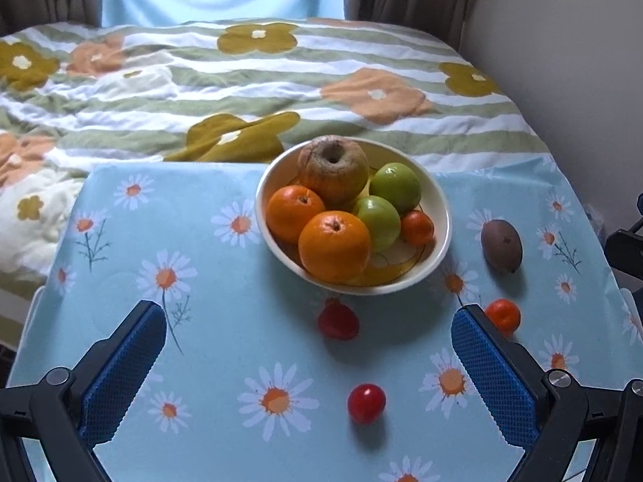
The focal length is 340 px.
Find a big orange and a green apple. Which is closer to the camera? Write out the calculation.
Big orange: at (335, 242), depth ≈ 25.9 cm
Green apple: at (378, 215), depth ≈ 30.1 cm
Compare the depths: 25.9 < 30.1
Closer: big orange
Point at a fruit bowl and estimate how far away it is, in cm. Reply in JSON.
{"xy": [400, 266], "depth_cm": 32.2}
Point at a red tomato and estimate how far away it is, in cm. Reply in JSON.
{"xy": [366, 404], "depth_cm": 22.1}
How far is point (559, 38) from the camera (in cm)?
76.8
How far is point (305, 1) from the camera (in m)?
1.365
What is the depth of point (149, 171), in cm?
38.9
